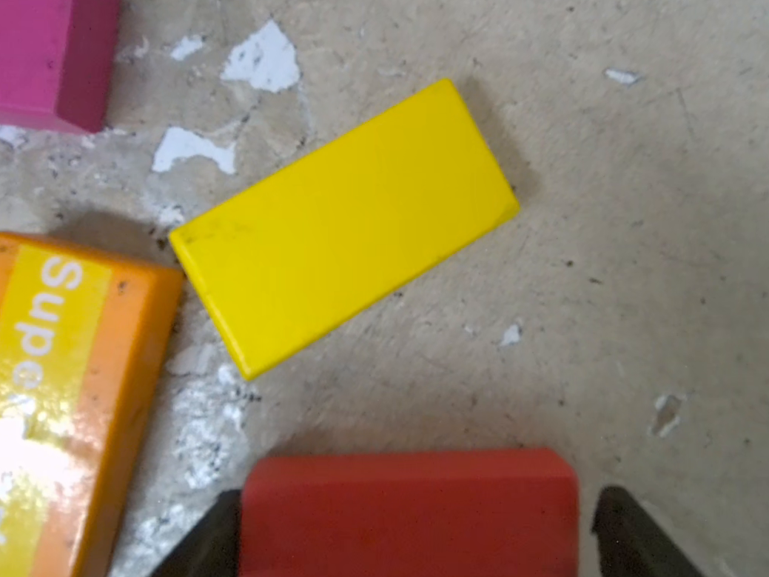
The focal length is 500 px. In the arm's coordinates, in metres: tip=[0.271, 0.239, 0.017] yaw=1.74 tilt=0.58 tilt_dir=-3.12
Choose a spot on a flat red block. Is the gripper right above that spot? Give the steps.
Flat red block: pixel (408, 550)
Spot straight below the gripper: (415, 521)
Gap right in the image ≈ -0.002 m
Gap up in the image ≈ -0.001 m
Image right, in the arm's axes = (cos(yaw), sin(yaw)) = (cos(1.74), sin(1.74)) = (-0.168, 0.986)
Image up, in the arm's axes = (-sin(yaw), cos(yaw)) = (-0.986, -0.168)
Move = gap right * image right + gap up * image up = -0.002 * (-0.168, 0.986) + (-0.001) * (-0.986, -0.168) = (0.001, -0.002) m
Goal = tip + move = (0.271, 0.239) + (0.001, -0.002) = (0.272, 0.237) m
Length of the move = sqrt(0.001^2 + (-0.002)^2) = 0.002 m
Lined up (within 0.02 m)? 0.002 < 0.02, so yes
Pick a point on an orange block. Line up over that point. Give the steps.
Orange block: pixel (35, 431)
Spot straight below the gripper: (415, 521)
Gap right in the image ≈ -0.065 m
Gap up in the image ≈ 0.019 m
Image right, in the arm's axes = (cos(yaw), sin(yaw)) = (cos(1.74), sin(1.74)) = (-0.168, 0.986)
Image up, in the arm's axes = (-sin(yaw), cos(yaw)) = (-0.986, -0.168)
Move = gap right * image right + gap up * image up = -0.065 * (-0.168, 0.986) + 0.019 * (-0.986, -0.168) = (-0.008, -0.067) m
Goal = tip + move = (0.271, 0.239) + (-0.008, -0.067) = (0.263, 0.172) m
Length of the move = sqrt((-0.008)^2 + (-0.067)^2) = 0.067 m
Already lined up (within 0.02 m)? 0.067 >= 0.02, so no
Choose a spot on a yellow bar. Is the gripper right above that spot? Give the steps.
Yellow bar: pixel (343, 228)
Spot straight below the gripper: (415, 521)
Gap right in the image ≈ -0.014 m
Gap up in the image ≈ 0.051 m
Image right, in the arm's axes = (cos(yaw), sin(yaw)) = (cos(1.74), sin(1.74)) = (-0.168, 0.986)
Image up, in the arm's axes = (-sin(yaw), cos(yaw)) = (-0.986, -0.168)
Move = gap right * image right + gap up * image up = -0.014 * (-0.168, 0.986) + 0.051 * (-0.986, -0.168) = (-0.048, -0.022) m
Goal = tip + move = (0.271, 0.239) + (-0.048, -0.022) = (0.223, 0.217) m
Length of the move = sqrt((-0.048)^2 + (-0.022)^2) = 0.053 m
Lined up (within 0.02 m)? 0.053 >= 0.02, so no
